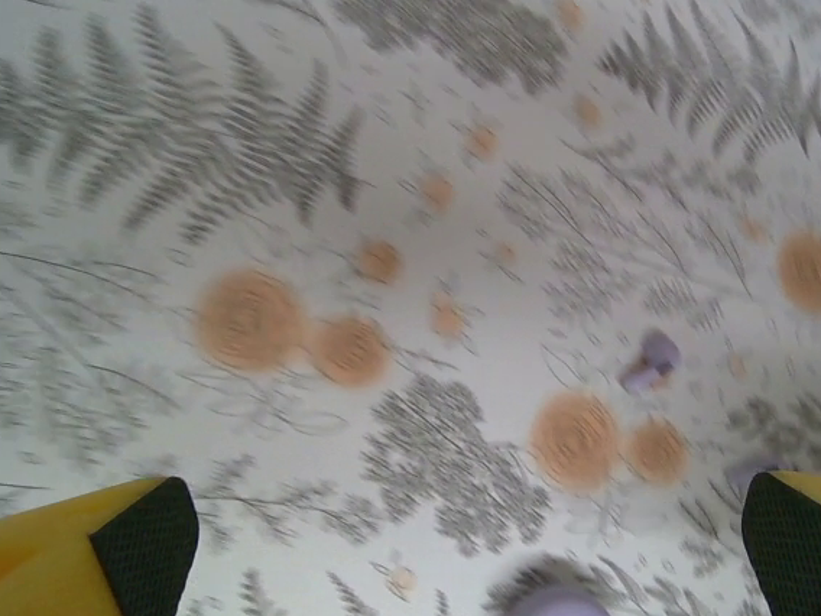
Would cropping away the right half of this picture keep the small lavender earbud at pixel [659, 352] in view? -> no
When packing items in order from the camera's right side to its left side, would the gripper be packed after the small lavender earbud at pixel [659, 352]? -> yes
